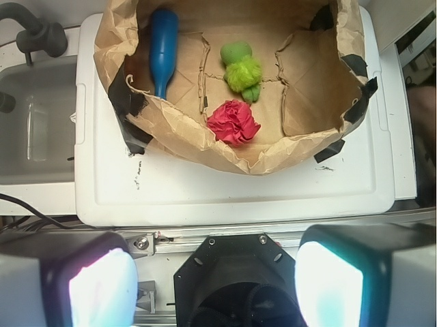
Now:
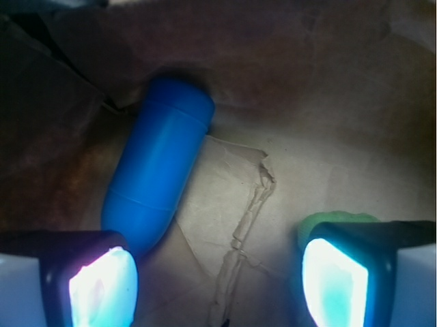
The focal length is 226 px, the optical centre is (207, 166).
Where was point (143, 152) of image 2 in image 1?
[160, 37]
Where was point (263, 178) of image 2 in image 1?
[204, 44]
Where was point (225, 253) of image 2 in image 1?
[198, 73]
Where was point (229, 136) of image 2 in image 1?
[187, 32]
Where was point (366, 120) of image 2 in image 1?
[236, 11]
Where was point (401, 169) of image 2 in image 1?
[258, 29]
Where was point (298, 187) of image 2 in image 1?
[219, 45]
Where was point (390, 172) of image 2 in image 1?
[253, 31]
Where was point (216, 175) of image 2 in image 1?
[186, 48]
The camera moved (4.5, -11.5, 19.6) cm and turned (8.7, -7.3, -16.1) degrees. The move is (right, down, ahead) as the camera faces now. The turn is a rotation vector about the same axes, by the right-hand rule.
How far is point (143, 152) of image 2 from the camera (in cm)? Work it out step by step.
Match in image 1: (160, 37)
Lens distortion: small
Without the rotation = (160, 37) rotated by (-8.7, 7.3, 16.1) degrees = (221, 76)
Parallax in x = 221 − 143 = 78 px
Pixels from centre = 221 − 207 = 14 px
Depth = (focal length × move right − pixels from centre × move ahead) ÷ parallax = (226 × 4.5 − 14 × 19.6) ÷ 78 = (1017 − 274.4) ÷ 78 = 742.6 ÷ 78 = 9.5 cm
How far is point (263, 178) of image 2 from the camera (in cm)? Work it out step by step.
Match in image 1: (204, 44)
Lens distortion: small
Without the rotation = (204, 44) rotated by (-8.7, 7.3, 16.1) degrees = (260, 91)
Parallax in y = 91 − 178 = -87 px
Pixels from centre = 91 − 166 = -75 px
Depth = (focal length × move down − pixels from centre × move ahead) ÷ parallax = (226 × (-11.5) − (-75) × 19.6) ÷ (-87) = (-2599 − (-1470)) ÷ (-87) = -1129 ÷ (-87) = 13.0 cm
